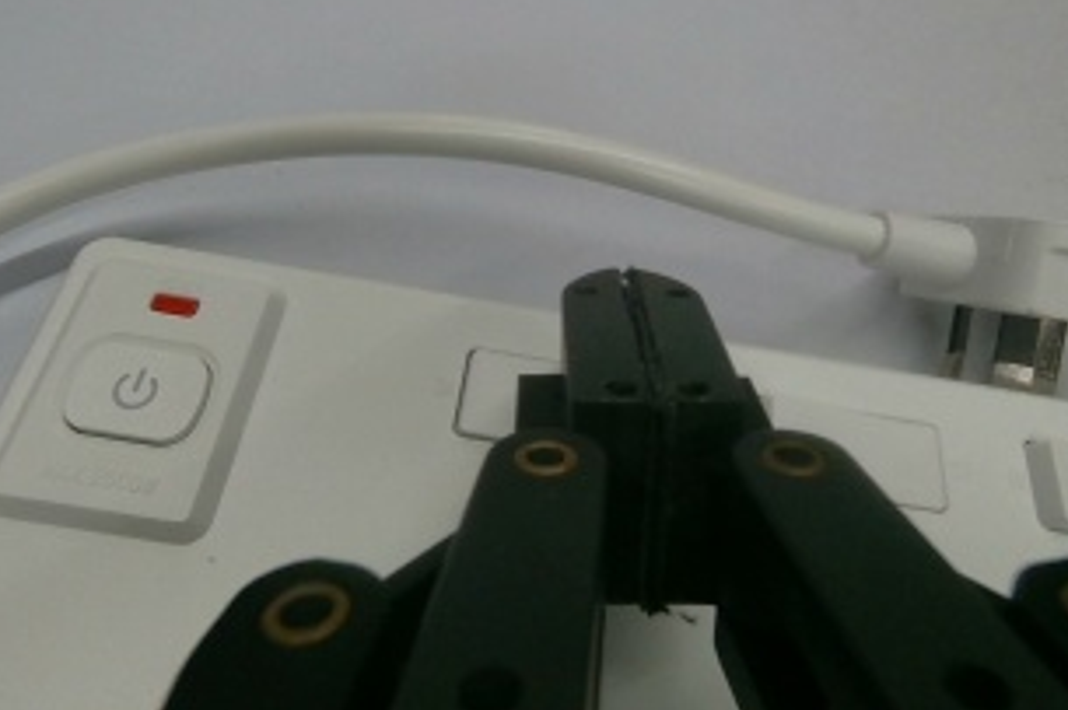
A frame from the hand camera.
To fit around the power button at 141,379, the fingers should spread 1.8 cm.
